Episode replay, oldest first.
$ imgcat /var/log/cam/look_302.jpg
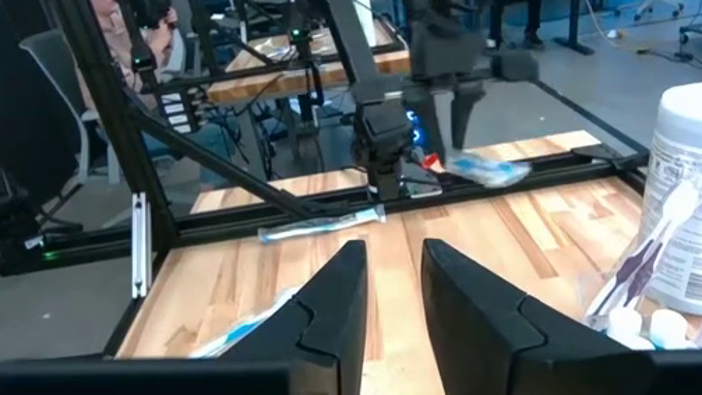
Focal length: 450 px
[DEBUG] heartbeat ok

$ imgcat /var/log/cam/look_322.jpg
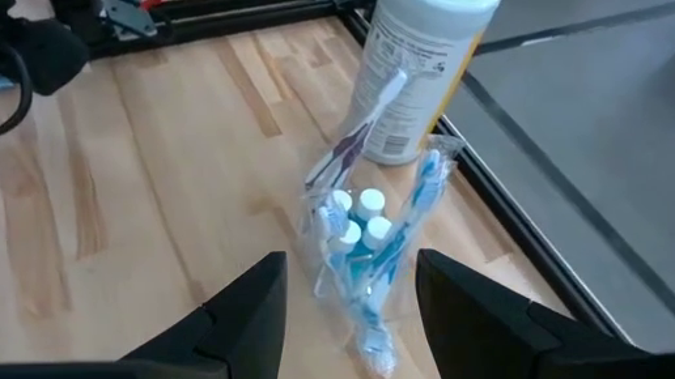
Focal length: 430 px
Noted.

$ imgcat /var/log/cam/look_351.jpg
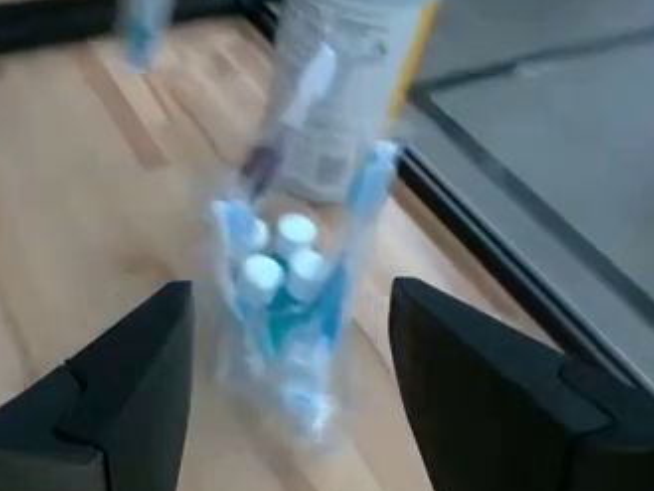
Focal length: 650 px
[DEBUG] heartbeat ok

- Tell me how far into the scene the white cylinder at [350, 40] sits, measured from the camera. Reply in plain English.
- Depth: 44 cm.
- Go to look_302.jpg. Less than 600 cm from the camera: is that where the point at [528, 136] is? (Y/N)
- Y
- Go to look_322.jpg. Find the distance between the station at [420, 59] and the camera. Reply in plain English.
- Somewhere near 40 cm.
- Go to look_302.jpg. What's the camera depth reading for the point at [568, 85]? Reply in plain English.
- It's roughly 346 cm from the lens.
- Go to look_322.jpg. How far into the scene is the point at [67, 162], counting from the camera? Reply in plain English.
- I'd estimate 45 cm.
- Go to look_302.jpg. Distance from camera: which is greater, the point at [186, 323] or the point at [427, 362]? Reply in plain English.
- The point at [186, 323] is the farther one.
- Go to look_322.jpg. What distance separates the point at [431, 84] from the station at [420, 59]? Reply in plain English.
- 3 cm or so.
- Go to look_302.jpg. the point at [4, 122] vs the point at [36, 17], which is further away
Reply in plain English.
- The point at [36, 17] is further.
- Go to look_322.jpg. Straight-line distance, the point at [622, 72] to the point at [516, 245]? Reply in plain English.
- Best guess: 231 cm.
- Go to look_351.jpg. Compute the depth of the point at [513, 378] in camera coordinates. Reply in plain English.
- The camera is 8 cm from the point at [513, 378].
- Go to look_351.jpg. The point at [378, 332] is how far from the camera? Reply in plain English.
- Close to 48 cm.
